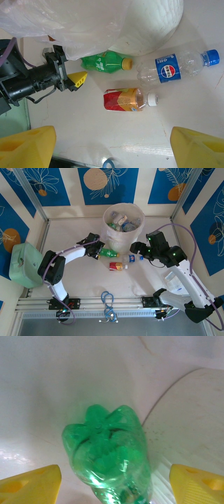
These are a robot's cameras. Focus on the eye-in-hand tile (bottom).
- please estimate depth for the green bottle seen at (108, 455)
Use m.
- 0.086 metres.
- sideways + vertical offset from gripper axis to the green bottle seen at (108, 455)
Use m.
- Left by 0.004 metres / up by 0.015 metres.
